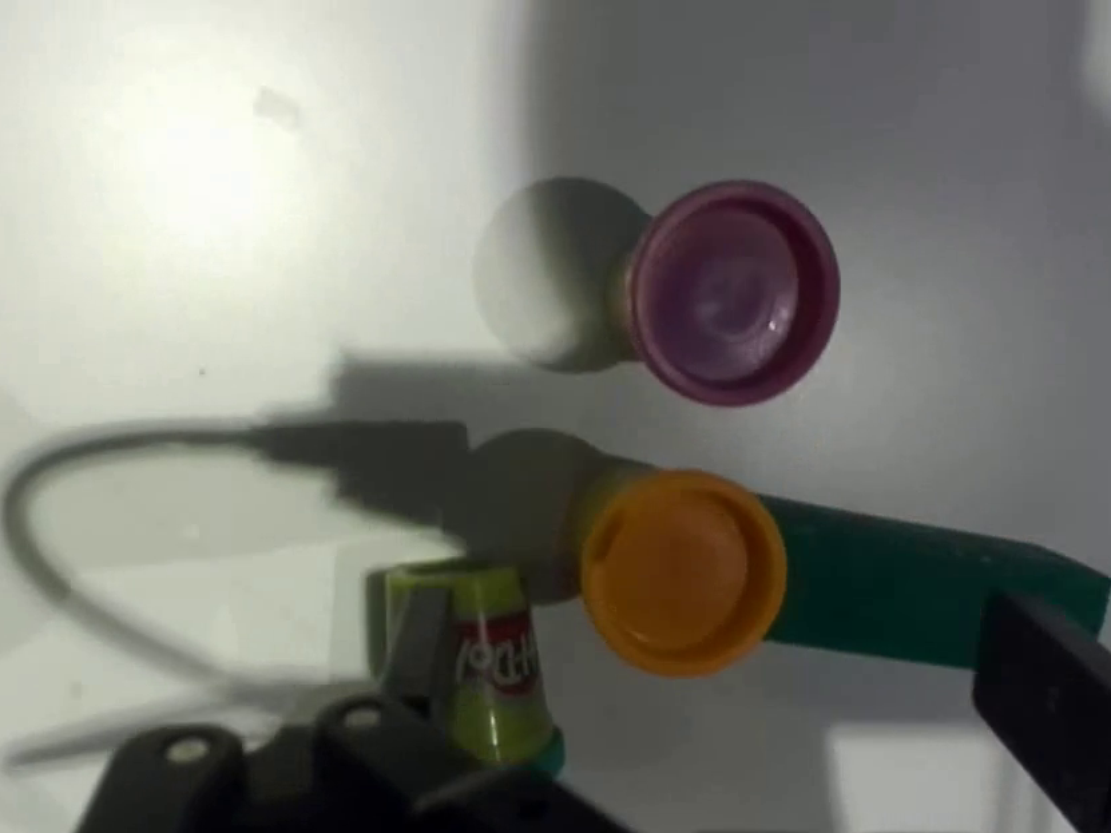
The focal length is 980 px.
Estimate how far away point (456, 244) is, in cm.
26.6
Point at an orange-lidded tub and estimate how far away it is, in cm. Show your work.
Position in the image: (683, 576)
Endpoints: (683, 469), (683, 677)
Apparent span = 677 - 469 = 208 px
Actual span ~ 5.2 cm
Depth = focal length * actual span / apparent span = 980 * 5.2 / 208 = 24.5 cm
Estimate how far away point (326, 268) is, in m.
0.262
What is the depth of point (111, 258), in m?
0.252
